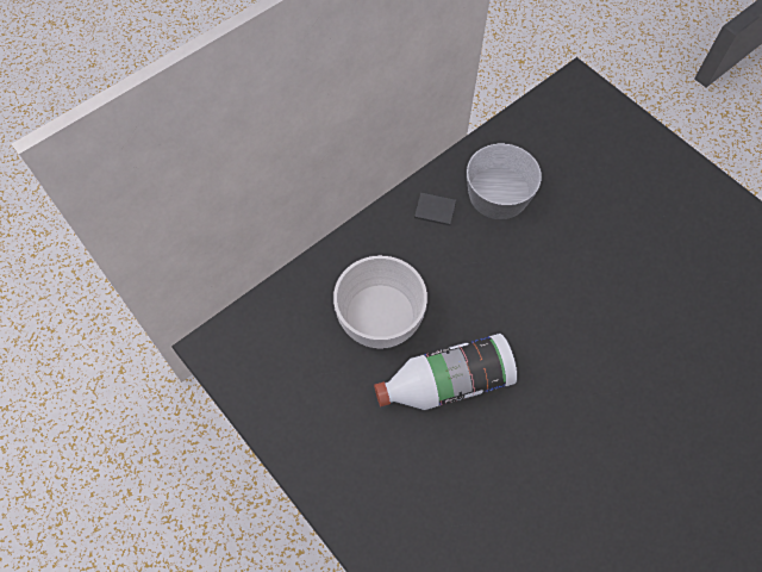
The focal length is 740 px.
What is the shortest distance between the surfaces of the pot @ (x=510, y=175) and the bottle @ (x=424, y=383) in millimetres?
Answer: 201 mm
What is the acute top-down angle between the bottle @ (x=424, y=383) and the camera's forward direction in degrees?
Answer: 73 degrees
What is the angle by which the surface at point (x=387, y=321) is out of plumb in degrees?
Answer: 90 degrees
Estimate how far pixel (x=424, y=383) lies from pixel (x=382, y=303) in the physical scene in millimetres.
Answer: 163 mm
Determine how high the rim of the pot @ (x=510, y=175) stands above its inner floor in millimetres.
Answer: 48 mm
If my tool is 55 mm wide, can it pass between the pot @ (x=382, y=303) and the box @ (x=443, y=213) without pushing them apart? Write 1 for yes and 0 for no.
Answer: 1
